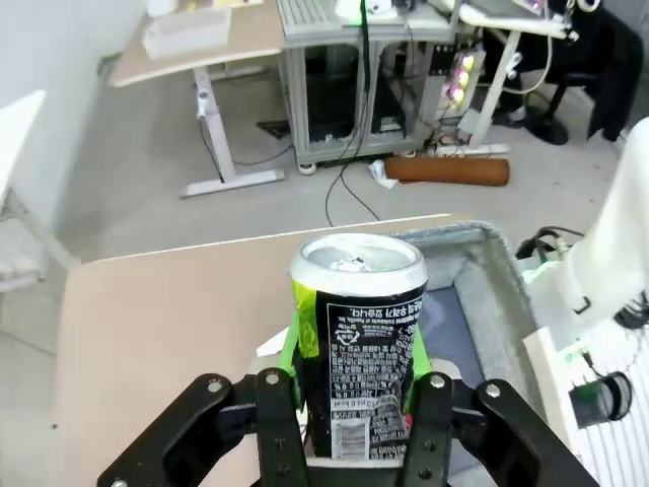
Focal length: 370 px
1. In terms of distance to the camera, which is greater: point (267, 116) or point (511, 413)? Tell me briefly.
Looks like point (267, 116).
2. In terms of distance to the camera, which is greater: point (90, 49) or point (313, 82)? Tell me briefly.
Looks like point (90, 49).
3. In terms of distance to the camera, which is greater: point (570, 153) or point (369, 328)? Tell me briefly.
Looks like point (570, 153).
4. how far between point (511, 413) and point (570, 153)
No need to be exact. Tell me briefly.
approx 2.2m
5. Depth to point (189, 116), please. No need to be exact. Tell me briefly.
I'd estimate 2.0m.
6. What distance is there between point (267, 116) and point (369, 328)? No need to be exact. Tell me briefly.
They're about 2.0m apart.
